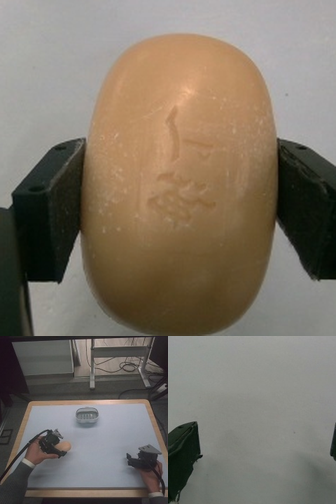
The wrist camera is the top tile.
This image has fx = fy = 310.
Query: Depth-wise, how much farther is the point at (21,19) than the soap bar at (180,184) in cm? Digits only.
Result: 10
Query: What's the camera's distance to the point at (99,319) in cm? Digits only.
Result: 15
Query: Camera distance of the point at (19,59) in cm? Digits only.
Result: 17
Query: distance from camera to the point at (246,107) in cm? Digits only.
Result: 9
Query: what depth is the point at (208,265) at
Report lengths in cm. Digits only.
Result: 8
